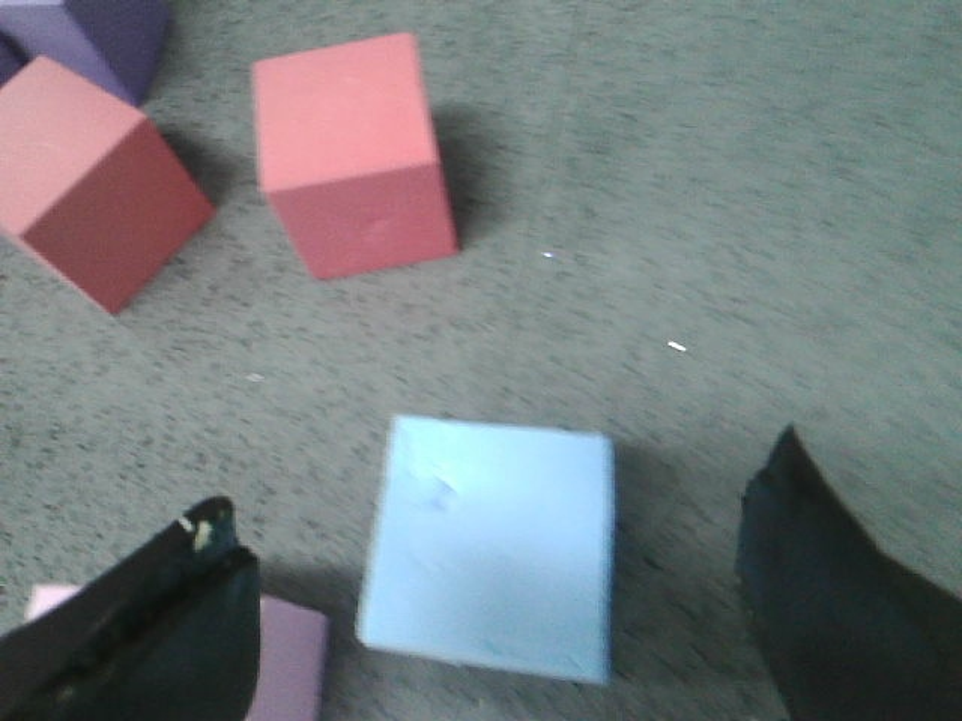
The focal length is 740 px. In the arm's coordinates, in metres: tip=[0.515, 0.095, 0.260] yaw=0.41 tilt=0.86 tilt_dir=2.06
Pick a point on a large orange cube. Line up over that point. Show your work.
Large orange cube: pixel (101, 203)
Going straight down, the gripper lands at: (528, 621)
Error right in the image ~ -0.148 m
Error up in the image ~ 0.148 m
Image right, in the arm's axes = (cos(yaw), sin(yaw)) = (cos(0.41), sin(0.41)) = (0.917, 0.399)
Image up, in the arm's axes = (-sin(yaw), cos(yaw)) = (-0.399, 0.917)
Move = error right * image right + error up * image up = -0.148 * (0.917, 0.399) + 0.148 * (-0.399, 0.917) = (-0.195, 0.077) m
Target = tip + move = (0.515, 0.095) + (-0.195, 0.077) = (0.320, 0.172) m
Length of the move = sqrt((-0.195)**2 + 0.077**2) = 0.210 m
Lined up already (within 0.02 m)? 0.210 >= 0.02, so no
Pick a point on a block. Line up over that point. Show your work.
Block: pixel (349, 161)
Going straight down, the gripper lands at: (528, 621)
Error right in the image ~ -0.053 m
Error up in the image ~ 0.149 m
Image right, in the arm's axes = (cos(yaw), sin(yaw)) = (cos(0.41), sin(0.41)) = (0.917, 0.399)
Image up, in the arm's axes = (-sin(yaw), cos(yaw)) = (-0.399, 0.917)
Move = error right * image right + error up * image up = -0.053 * (0.917, 0.399) + 0.149 * (-0.399, 0.917) = (-0.108, 0.115) m
Target = tip + move = (0.515, 0.095) + (-0.108, 0.115) = (0.407, 0.210) m
Length of the move = sqrt((-0.108)**2 + 0.115**2) = 0.158 m
Lined up already (within 0.02 m)? 0.158 >= 0.02, so no
